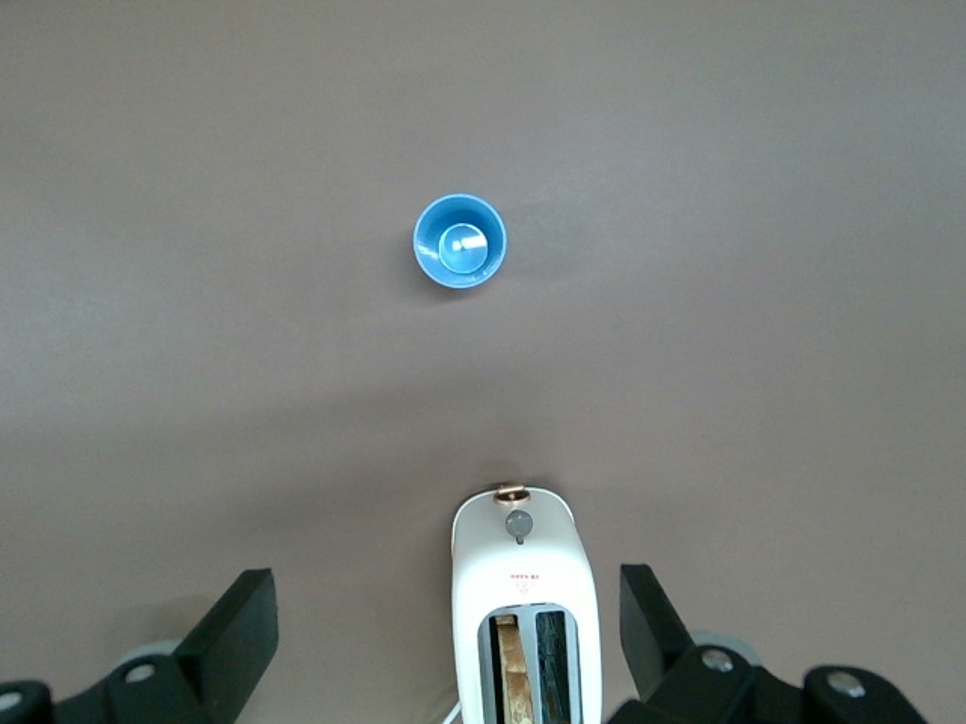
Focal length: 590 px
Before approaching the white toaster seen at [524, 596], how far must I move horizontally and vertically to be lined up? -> 0.047 m right, 0.181 m down
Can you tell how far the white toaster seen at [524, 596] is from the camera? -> 0.507 m
